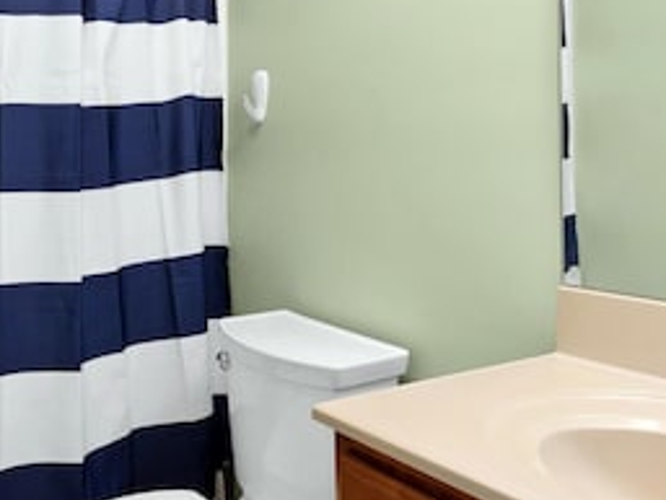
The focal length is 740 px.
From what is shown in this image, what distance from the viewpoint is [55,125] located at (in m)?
1.64

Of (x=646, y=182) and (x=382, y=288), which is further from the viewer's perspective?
(x=382, y=288)

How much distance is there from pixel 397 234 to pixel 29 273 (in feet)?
2.74

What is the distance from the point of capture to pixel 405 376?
4.80 ft

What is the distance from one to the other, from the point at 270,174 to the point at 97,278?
496mm

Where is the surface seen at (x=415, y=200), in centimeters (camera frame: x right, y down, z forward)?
(15, -9, 144)

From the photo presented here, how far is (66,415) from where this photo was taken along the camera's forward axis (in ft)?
5.48

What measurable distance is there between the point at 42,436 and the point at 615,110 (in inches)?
53.6

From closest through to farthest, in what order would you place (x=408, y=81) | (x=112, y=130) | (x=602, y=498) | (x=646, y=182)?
(x=602, y=498)
(x=646, y=182)
(x=408, y=81)
(x=112, y=130)

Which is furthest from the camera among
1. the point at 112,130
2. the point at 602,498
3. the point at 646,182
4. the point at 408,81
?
the point at 112,130

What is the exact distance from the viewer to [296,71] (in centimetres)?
172

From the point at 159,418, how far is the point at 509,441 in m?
1.17

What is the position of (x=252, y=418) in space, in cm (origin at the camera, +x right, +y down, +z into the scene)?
(-17, 35, 151)

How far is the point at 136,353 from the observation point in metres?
1.80

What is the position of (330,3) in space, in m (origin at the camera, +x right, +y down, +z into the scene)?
(-0.01, -0.54, 1.61)

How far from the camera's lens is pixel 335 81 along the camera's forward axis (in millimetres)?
1611

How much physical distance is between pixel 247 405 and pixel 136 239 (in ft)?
1.78

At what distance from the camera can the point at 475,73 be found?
132 centimetres

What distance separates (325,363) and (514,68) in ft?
1.99

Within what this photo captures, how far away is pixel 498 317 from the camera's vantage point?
132 centimetres

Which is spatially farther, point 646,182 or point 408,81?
point 408,81

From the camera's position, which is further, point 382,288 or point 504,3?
point 382,288

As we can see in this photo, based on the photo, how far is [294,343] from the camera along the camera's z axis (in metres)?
1.49
